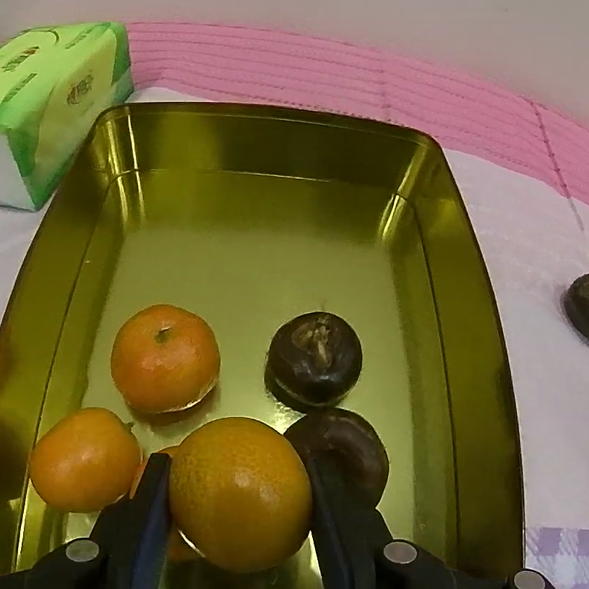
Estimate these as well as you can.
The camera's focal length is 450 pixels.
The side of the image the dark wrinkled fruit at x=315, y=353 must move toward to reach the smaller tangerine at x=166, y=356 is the left.
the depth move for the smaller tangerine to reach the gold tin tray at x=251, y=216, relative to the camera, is farther
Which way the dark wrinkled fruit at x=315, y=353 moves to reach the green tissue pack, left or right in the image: left.
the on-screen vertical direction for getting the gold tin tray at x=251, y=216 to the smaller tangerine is down
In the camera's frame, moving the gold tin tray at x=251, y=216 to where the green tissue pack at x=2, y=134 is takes 125 millimeters to the left, 38 millimeters up and 44 millimeters back.
